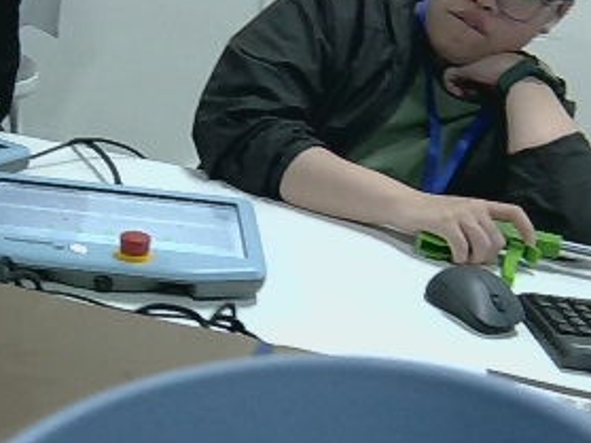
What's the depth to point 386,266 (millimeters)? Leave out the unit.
1053
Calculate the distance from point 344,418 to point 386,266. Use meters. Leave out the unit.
0.903
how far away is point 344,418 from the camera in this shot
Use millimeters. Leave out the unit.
154
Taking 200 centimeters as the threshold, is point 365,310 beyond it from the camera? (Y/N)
N
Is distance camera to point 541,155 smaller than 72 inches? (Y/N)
Y
